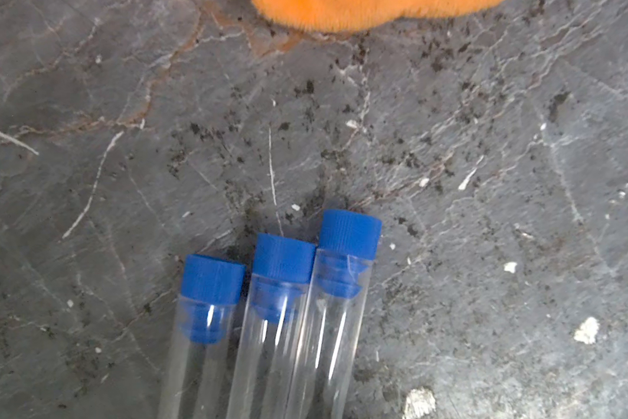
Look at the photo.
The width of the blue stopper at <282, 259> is 1.4 centimetres.
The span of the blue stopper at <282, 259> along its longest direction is 2.1 centimetres.
